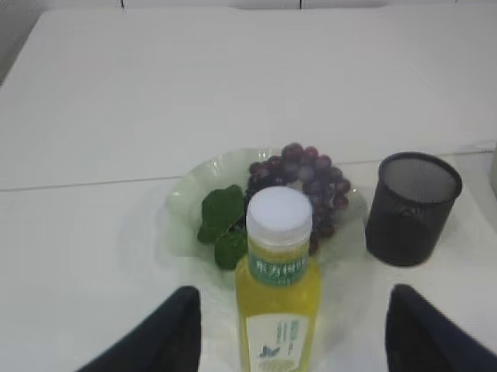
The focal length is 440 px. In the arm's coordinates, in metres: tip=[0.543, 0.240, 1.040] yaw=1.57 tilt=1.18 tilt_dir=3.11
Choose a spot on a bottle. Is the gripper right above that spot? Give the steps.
Bottle: at (278, 289)
Where the gripper would land: below the image
Error right in the image ≈ 0.002 m
Error up in the image ≈ 0.104 m
Image right, in the arm's axes = (cos(yaw), sin(yaw)) = (cos(1.57), sin(1.57)) = (0.001, 1.000)
Image up, in the arm's axes = (-sin(yaw), cos(yaw)) = (-1.000, 0.001)
Move = error right × image right + error up × image up = 0.002 × (0.001, 1.000) + 0.104 × (-1.000, 0.001) = (-0.104, 0.002) m
Target = tip + move = (0.543, 0.240) + (-0.104, 0.002) = (0.439, 0.242) m
Distance to move = √((-0.104)² + 0.002²) = 0.104 m
Lined up (within 0.02 m)? 0.104 ≥ 0.02, so no
